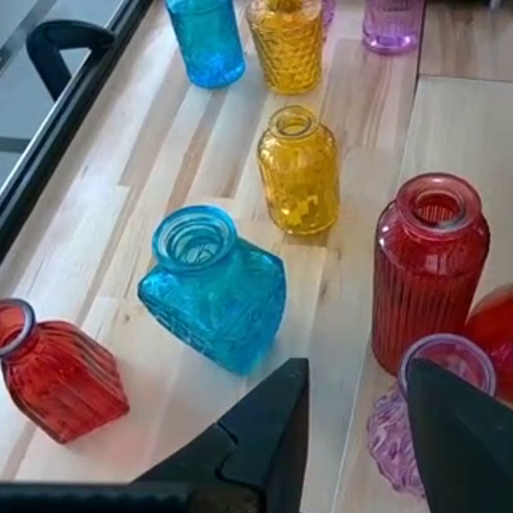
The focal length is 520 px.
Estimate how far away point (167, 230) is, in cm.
28.3
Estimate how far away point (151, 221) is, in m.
0.454
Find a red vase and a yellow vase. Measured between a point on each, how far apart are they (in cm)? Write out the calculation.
Red vase: pixel (61, 374), depth ≈ 30.7 cm
Yellow vase: pixel (299, 167), depth ≈ 37.2 cm
Offset across the image ≈ 19.7 cm
Depth offset = 37.2 − 30.7 = 6.5 cm
Total distance = √(offset across the image² + depth offset²) = √(19.7² + 6.5²) = 20.7 cm
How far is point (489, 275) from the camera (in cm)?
34.9
